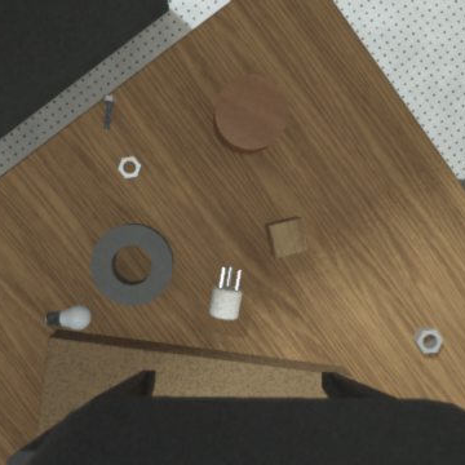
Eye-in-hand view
Prompt: Give me the side offset to the bolt, measured from the fingertips. No need to be exact.
Response: Around 9 cm left.

Prompt: Give me the side offset to the nut near column 433, row 342, measured from the fingertips. No need to be exact.
Response: Around 18 cm right.

Prompt: Give me the side offset to the spot at column 265, row 54, measured from the fingertips. No need to be exact.
Response: Around 3 cm right.

Prompt: Give me the side offset to the nut near column 123, row 165, measured from the fingertips. No need to be exact.
Response: Around 8 cm left.

Prompt: Give me the side offset to the roll of tape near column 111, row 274, measured from the fingertips. No need to be exact.
Response: Around 9 cm left.

Prompt: Give me the side offset to the cube near column 287, row 237, measured from the fingertips. No need to be exact.
Response: Around 5 cm right.

Prompt: Along the tool's pointing axis, how far past the tip is the nut near column 433, row 342? No need to be exact.
Response: 23 cm ahead.

Prompt: Give the straight-line distance between the charger and the tool tip. No need to be exact.
Response: About 20 cm from the charger.

